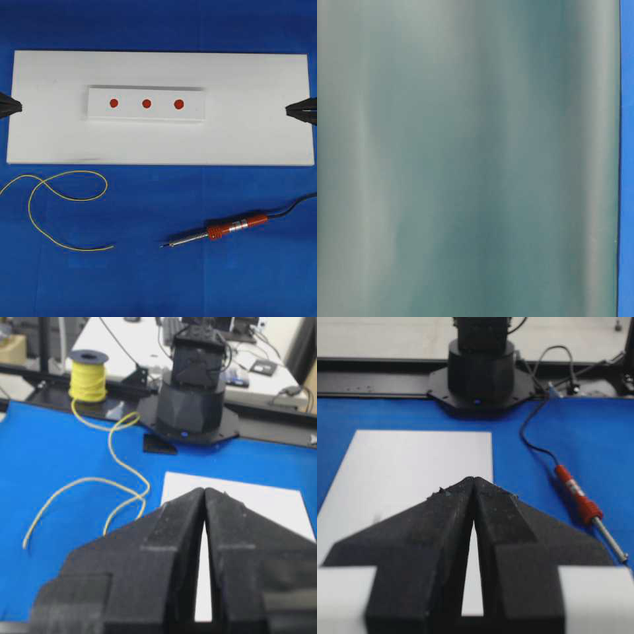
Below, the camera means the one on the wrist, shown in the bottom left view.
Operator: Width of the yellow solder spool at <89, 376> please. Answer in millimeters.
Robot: Around 63 mm
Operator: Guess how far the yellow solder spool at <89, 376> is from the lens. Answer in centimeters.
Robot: Around 77.3 cm
